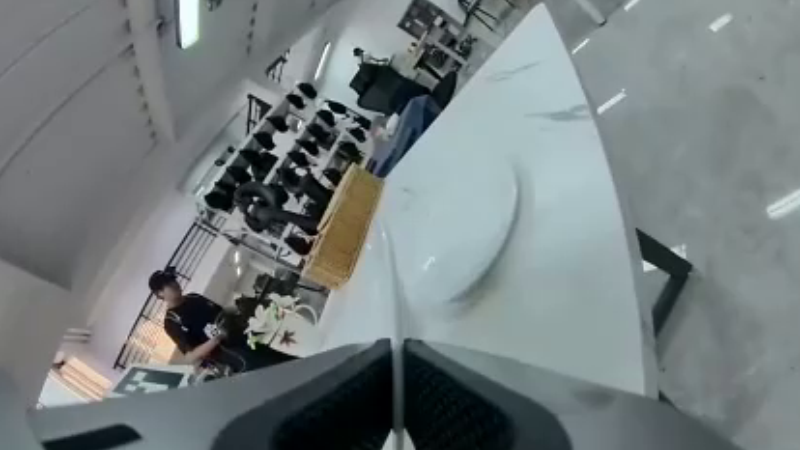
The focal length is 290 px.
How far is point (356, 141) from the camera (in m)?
3.59
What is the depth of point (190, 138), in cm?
305.7
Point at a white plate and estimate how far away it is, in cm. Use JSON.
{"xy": [455, 238], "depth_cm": 29.4}
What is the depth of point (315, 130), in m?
3.41
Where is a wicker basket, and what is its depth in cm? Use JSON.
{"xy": [346, 221], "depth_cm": 68.2}
